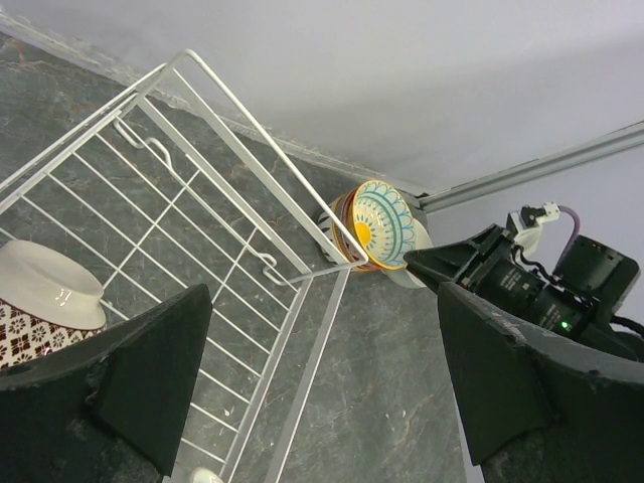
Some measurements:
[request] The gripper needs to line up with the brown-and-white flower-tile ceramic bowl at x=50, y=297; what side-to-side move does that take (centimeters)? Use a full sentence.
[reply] The TCP must translate sideways to align with the brown-and-white flower-tile ceramic bowl at x=50, y=297, by 13.8 cm to the left.
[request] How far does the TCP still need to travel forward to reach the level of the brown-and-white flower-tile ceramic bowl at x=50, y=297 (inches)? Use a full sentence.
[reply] The gripper's remaining advance to be level with the brown-and-white flower-tile ceramic bowl at x=50, y=297 is 1.0 in.
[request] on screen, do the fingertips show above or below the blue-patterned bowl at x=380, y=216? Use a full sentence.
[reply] The fingertips appear below the blue-patterned bowl at x=380, y=216 in the shot.
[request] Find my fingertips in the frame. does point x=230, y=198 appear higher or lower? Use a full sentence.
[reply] In the frame, point x=230, y=198 appears higher than the fingertips.
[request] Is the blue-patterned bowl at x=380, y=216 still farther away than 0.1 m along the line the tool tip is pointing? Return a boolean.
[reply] true
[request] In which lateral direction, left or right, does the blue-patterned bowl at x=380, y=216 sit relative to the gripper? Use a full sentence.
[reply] Relative to my fingers, the blue-patterned bowl at x=380, y=216 is on my right.
